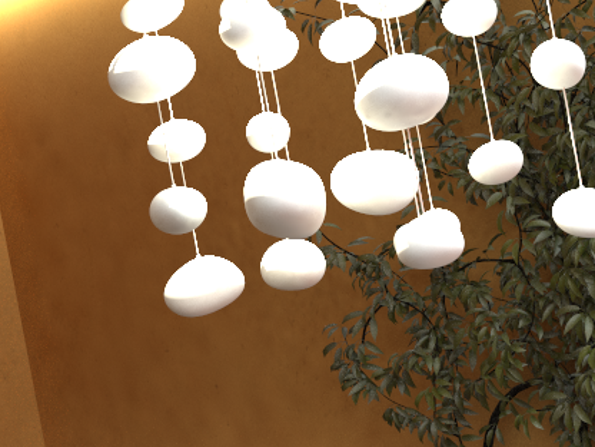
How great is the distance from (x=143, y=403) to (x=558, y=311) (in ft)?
9.12

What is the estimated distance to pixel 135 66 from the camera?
5.17 ft

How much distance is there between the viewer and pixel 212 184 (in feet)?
19.1

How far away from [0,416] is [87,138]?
1633 millimetres

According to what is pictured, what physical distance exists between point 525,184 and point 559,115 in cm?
26

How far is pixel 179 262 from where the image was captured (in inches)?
238

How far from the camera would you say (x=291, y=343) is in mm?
5643

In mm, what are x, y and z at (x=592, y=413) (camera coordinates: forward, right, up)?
(4450, 1009, -652)

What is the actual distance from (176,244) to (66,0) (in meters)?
1.38

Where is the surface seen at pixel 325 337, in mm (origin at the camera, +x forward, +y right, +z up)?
(5508, 118, -492)

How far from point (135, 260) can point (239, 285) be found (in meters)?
4.51

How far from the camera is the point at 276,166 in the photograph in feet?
4.82

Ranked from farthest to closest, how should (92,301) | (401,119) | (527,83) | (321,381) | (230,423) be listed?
(92,301) > (230,423) > (321,381) > (527,83) > (401,119)

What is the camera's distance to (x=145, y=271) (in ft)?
20.4

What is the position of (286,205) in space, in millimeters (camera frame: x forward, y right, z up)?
(1446, -13, 20)

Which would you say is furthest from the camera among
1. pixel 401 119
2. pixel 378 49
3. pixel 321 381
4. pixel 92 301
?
pixel 92 301

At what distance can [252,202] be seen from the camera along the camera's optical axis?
1.47 meters

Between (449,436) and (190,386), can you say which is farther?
(190,386)

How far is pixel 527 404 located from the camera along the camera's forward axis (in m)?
4.77

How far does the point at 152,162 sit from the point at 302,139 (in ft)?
3.16

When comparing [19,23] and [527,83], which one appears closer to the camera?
[527,83]

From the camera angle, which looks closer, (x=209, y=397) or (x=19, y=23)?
(x=209, y=397)

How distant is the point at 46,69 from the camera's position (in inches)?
256
